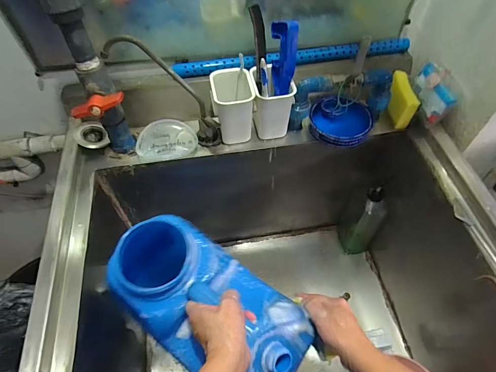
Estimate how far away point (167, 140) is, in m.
0.65
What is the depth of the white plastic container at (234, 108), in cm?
62.9
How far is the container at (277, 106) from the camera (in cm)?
64.1
